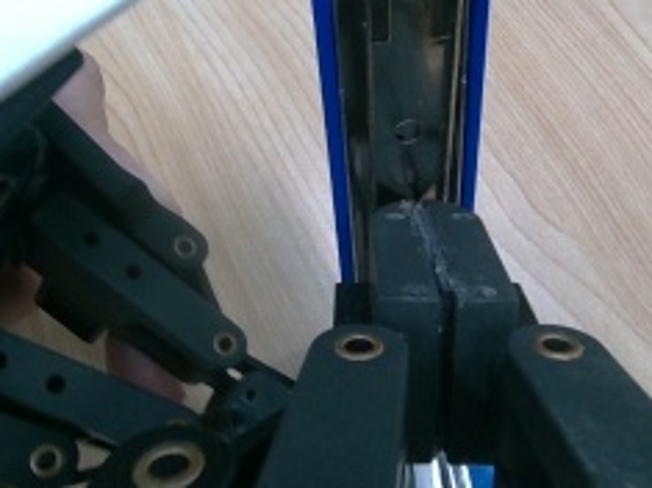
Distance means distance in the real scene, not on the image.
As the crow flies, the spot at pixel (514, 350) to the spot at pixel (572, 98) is 169 mm.
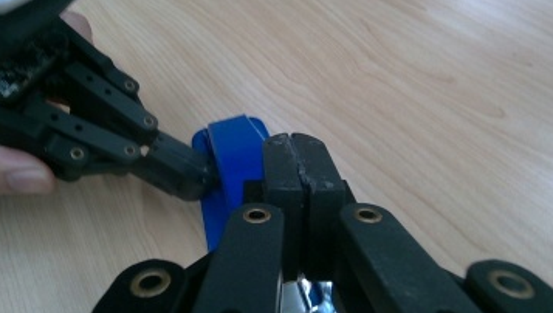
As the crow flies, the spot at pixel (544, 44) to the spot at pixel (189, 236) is 313 mm.
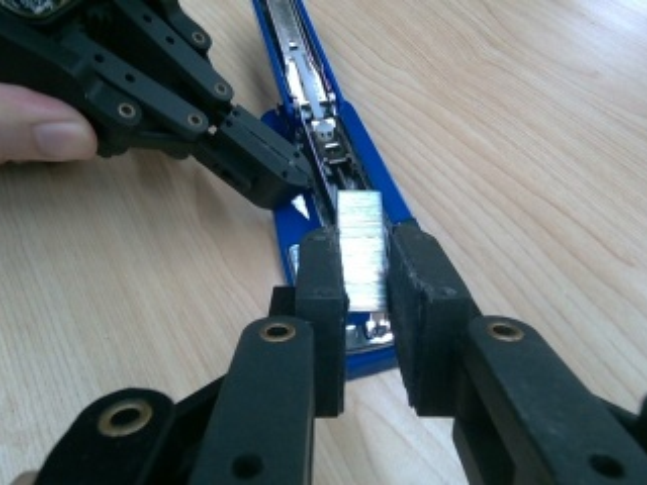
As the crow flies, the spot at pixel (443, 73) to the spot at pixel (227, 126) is 149 mm.
